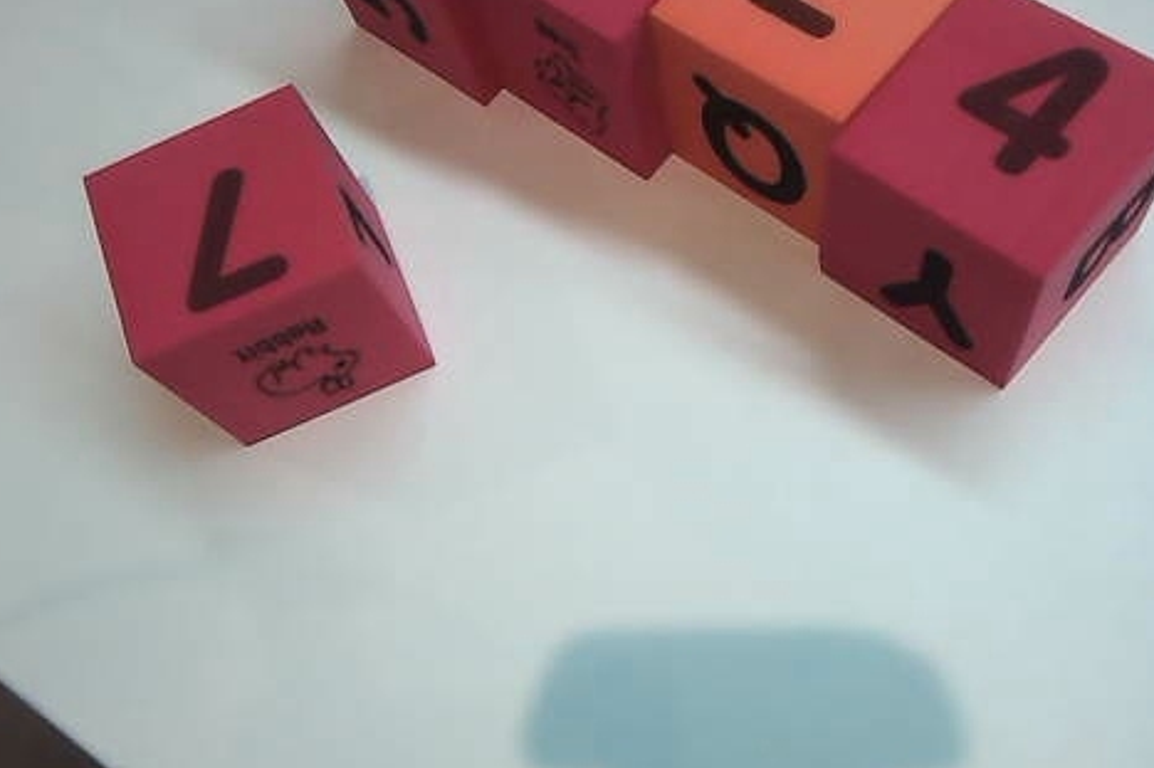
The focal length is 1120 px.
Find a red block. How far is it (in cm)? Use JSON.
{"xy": [255, 277], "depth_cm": 23.0}
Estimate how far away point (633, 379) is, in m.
0.264
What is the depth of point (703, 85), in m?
0.244
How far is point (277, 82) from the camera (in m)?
0.312
